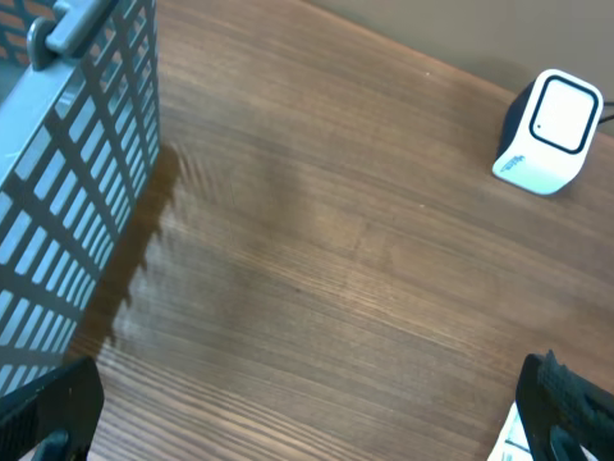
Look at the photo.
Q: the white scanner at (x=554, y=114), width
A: 10.2 centimeters
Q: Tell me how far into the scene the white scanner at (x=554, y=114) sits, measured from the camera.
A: 48.6 centimeters
